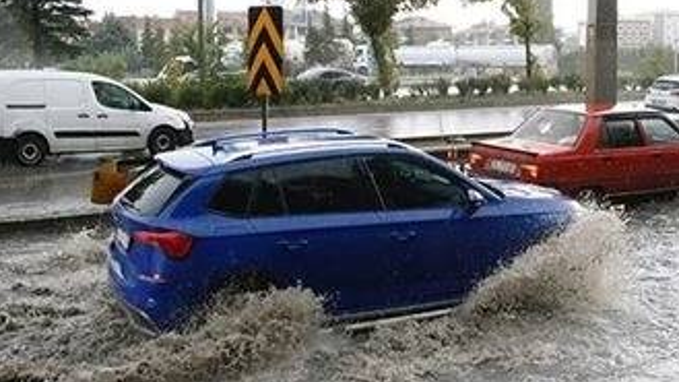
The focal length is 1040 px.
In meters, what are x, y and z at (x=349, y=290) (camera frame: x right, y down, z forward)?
(0.07, 0.69, 7.33)

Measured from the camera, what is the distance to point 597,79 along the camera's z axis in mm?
16085

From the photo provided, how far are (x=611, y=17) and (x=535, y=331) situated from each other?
9342 millimetres

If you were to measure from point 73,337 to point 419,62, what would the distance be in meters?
68.7

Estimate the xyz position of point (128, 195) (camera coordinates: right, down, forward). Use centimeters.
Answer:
(-148, 3, 759)

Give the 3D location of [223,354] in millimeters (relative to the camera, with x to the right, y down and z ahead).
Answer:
(-737, 1049, 6798)

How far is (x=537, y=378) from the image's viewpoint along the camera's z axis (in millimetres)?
6813

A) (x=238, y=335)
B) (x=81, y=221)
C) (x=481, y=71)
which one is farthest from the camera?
(x=481, y=71)

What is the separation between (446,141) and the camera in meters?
18.0

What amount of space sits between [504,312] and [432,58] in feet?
224

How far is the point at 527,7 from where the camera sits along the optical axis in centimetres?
3723

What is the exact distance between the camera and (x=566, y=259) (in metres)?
8.15

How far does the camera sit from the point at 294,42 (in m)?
73.1

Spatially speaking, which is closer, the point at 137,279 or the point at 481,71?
the point at 137,279

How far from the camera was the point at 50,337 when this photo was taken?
7.90 m

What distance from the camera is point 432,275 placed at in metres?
7.64

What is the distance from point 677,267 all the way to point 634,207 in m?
2.82

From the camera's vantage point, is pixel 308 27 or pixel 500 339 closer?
pixel 500 339

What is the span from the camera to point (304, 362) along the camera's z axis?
6.98 metres

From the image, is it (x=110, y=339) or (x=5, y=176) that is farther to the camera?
(x=5, y=176)

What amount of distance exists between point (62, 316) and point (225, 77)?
73.9 feet

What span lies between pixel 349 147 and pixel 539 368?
6.73ft

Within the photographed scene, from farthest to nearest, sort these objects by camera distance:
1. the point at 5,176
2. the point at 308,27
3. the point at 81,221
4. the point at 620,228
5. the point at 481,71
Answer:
the point at 308,27, the point at 481,71, the point at 5,176, the point at 81,221, the point at 620,228
